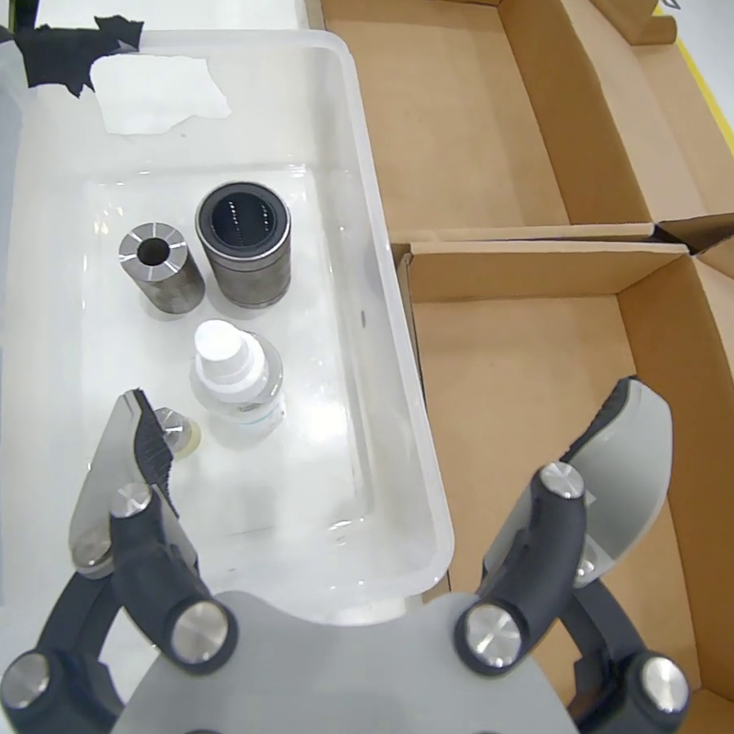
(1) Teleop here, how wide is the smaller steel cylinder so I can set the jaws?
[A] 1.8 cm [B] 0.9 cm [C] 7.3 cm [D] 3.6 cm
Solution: [D]
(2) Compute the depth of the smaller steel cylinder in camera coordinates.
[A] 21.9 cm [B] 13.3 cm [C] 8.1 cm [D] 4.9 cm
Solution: [A]
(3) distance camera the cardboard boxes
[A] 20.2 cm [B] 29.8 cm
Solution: [B]
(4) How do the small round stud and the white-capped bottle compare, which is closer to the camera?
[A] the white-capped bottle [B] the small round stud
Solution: [A]
